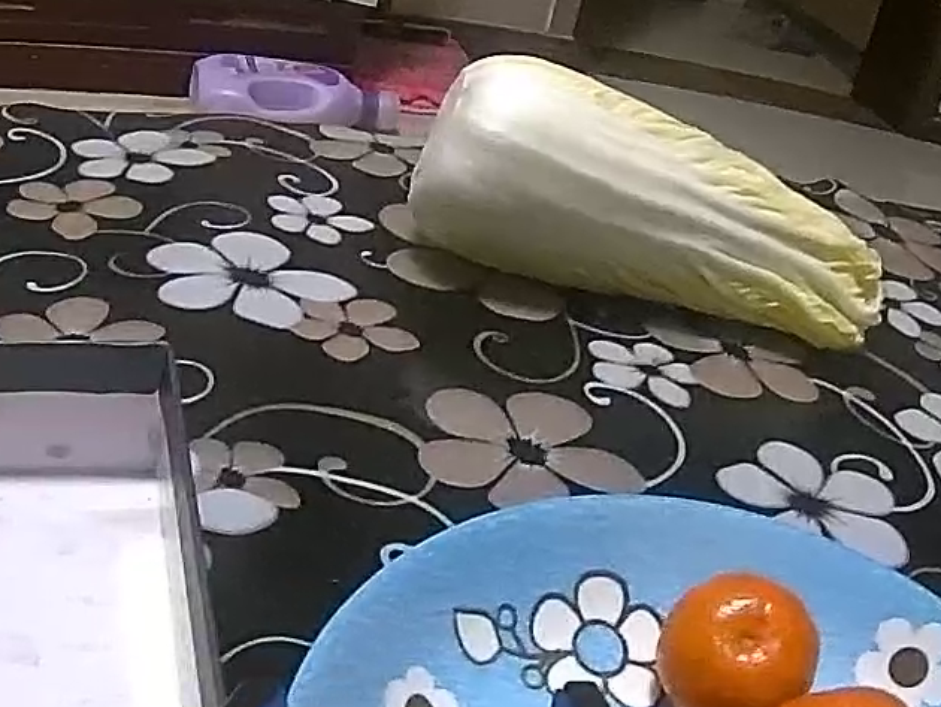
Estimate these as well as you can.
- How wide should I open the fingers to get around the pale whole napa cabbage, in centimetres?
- 7.4 centimetres
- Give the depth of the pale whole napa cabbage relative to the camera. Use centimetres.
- 41.0 centimetres
